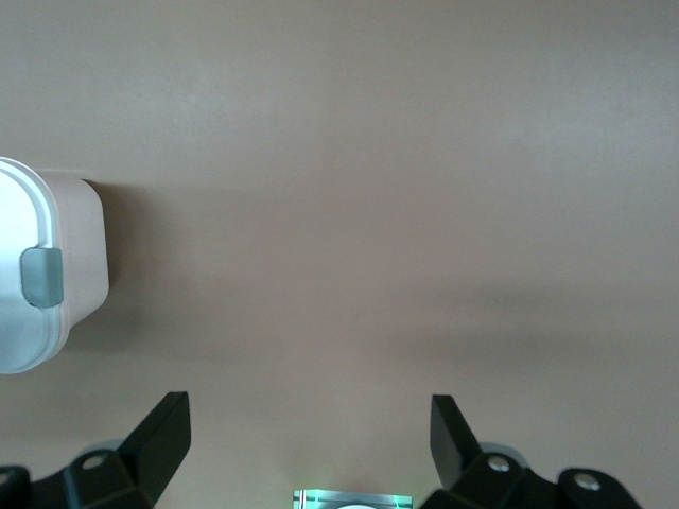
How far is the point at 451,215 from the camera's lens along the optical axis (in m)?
0.575

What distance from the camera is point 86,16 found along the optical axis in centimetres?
53.1

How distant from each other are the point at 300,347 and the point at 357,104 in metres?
0.356

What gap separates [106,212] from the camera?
0.580 meters

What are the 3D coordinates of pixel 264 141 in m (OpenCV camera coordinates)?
(-0.105, -0.156, 0.559)

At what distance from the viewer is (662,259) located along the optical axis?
0.582 metres

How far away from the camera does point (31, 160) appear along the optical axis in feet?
1.859

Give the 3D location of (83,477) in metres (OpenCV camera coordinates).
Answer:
(-0.065, 0.056, 0.102)

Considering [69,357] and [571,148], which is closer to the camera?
[571,148]

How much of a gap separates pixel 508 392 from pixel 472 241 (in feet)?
0.805

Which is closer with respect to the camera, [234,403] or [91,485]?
[91,485]

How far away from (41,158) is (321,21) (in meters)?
0.428

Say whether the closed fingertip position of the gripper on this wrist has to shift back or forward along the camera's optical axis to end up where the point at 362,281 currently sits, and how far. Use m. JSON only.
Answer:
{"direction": "forward", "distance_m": 0.431}

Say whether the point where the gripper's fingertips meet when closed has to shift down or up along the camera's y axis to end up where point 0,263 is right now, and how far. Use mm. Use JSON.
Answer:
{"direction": "up", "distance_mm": 52}

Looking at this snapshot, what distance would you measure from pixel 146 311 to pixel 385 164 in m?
0.409

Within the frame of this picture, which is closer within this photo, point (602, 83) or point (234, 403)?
point (602, 83)

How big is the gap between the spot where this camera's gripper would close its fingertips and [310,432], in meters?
0.528

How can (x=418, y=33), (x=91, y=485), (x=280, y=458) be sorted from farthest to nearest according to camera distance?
(x=280, y=458)
(x=418, y=33)
(x=91, y=485)

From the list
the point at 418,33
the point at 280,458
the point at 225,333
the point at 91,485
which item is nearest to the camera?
the point at 91,485

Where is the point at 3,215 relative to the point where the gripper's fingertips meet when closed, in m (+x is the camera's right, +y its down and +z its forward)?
(-0.344, -0.102, 0.262)

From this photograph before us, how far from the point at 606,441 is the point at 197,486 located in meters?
0.657

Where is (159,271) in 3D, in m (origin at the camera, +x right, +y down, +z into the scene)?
(-0.266, 0.023, 0.596)

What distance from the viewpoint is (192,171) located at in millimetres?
568

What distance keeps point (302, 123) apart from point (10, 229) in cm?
35.6

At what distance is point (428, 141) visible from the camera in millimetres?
556

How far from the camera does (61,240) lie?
0.449 metres

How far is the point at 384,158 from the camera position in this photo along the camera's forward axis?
561mm
